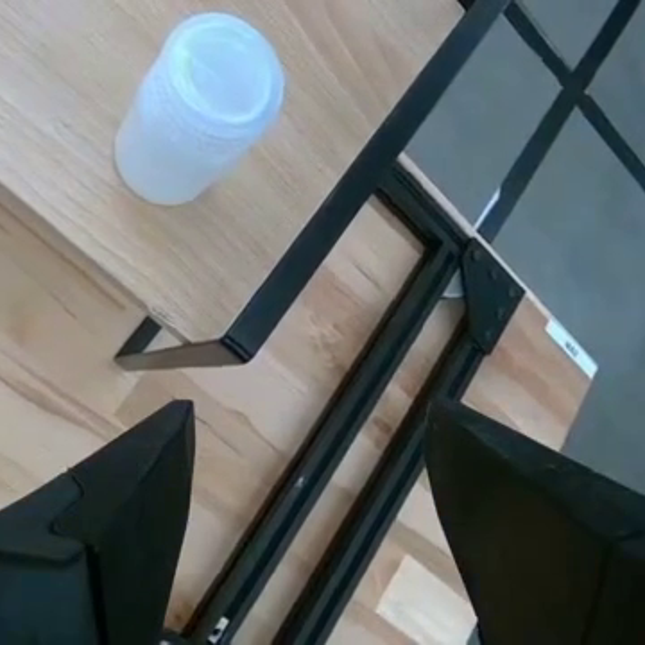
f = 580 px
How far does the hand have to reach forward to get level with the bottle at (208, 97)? approx. 5.5 centimetres
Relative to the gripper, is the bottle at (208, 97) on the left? yep
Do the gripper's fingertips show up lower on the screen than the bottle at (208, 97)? yep
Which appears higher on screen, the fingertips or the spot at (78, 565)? the fingertips
